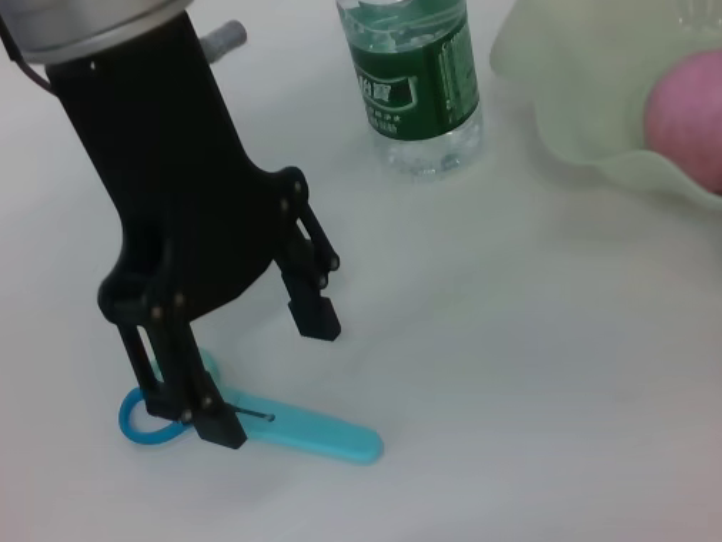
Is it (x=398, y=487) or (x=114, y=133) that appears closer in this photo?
(x=114, y=133)

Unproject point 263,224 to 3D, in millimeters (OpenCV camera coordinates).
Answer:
(-36, -17, 314)

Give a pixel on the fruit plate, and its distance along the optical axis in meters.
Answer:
[570,63], 0.453 meters

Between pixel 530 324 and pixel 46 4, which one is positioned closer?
pixel 46 4

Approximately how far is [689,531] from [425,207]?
20.0 centimetres

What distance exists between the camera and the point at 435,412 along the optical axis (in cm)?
36.1

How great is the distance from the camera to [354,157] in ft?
1.574

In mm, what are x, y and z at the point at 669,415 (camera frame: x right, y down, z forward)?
(119, 56, 339)

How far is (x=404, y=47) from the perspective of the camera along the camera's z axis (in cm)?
39.3

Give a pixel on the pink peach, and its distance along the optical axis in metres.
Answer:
[721,117], 0.366 metres

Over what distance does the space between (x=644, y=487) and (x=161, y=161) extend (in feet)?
0.684

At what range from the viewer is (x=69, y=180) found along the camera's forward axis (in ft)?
1.714

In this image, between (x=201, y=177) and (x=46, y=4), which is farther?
(x=201, y=177)

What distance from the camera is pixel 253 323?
0.415 meters

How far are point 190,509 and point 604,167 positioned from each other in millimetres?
226

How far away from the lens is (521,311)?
0.386m

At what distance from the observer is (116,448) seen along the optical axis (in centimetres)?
38.4

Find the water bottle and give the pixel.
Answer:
(405, 47)

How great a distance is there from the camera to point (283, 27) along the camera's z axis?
22.99 inches

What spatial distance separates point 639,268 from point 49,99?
0.408 metres
